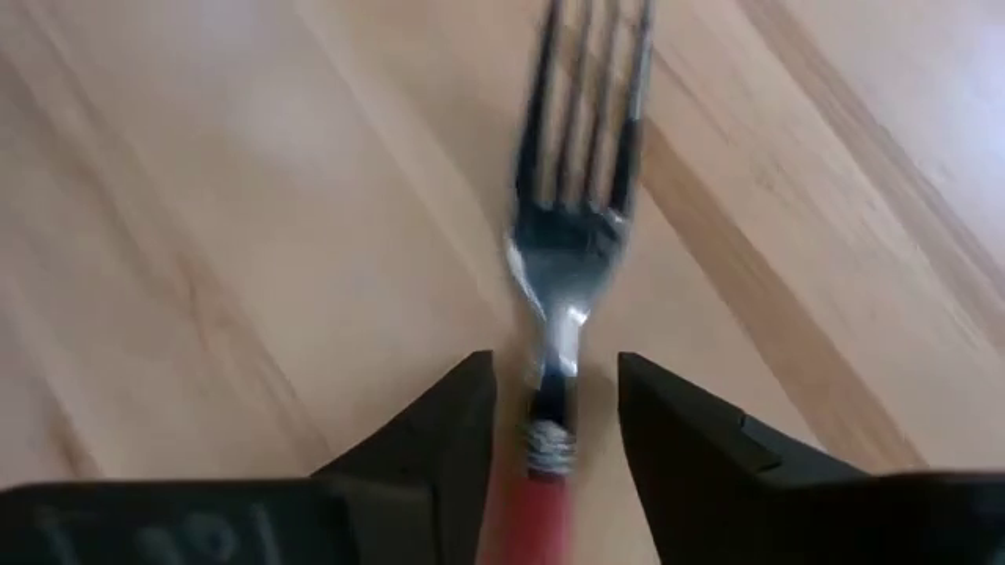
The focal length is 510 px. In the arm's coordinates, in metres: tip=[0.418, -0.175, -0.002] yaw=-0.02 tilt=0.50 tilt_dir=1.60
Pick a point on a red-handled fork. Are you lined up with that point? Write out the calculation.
Red-handled fork: at (553, 298)
Going straight down, the gripper lands at: (561, 369)
Error right in the image ≈ -0.001 m
Error up in the image ≈ 0.015 m
Image right, in the arm's axes = (cos(yaw), sin(yaw)) = (cos(-0.02), sin(-0.02)) = (1.000, -0.020)
Image up, in the arm's axes = (-sin(yaw), cos(yaw)) = (0.020, 1.000)
Move = error right × image right + error up × image up = -0.001 × (1.000, -0.020) + 0.015 × (0.020, 1.000) = (-0.001, 0.015) m
Goal = tip + move = (0.418, -0.175) + (-0.001, 0.015) = (0.417, -0.160) m
Length of the move = √((-0.001)² + 0.015²) = 0.015 m
Lined up (within 0.02 m)? 0.015 < 0.02, so yes
